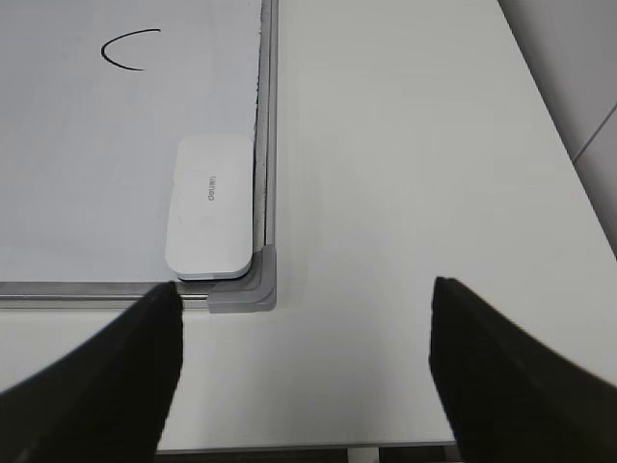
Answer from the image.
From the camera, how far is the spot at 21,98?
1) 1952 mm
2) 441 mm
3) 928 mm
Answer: 2) 441 mm
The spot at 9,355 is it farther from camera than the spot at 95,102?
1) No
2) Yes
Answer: 1) No
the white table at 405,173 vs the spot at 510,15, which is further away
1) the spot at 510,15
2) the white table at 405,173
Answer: 1) the spot at 510,15
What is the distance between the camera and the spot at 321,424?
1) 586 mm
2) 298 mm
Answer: 2) 298 mm
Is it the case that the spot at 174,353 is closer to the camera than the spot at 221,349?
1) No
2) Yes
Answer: 2) Yes
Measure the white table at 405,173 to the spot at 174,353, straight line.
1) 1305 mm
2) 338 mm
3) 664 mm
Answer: 2) 338 mm
